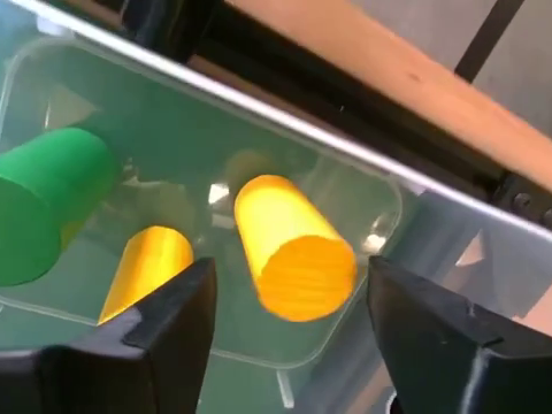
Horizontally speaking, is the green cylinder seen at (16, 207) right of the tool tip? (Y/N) N
